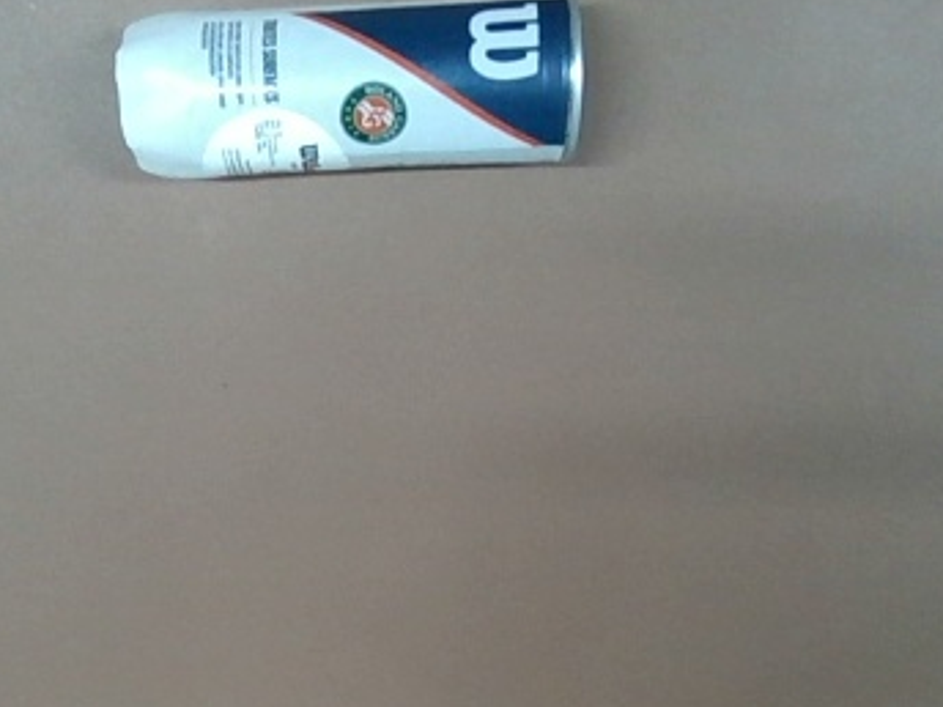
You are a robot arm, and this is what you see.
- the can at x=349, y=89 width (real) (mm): 70
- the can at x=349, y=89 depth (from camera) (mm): 474
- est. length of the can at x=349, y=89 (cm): 21
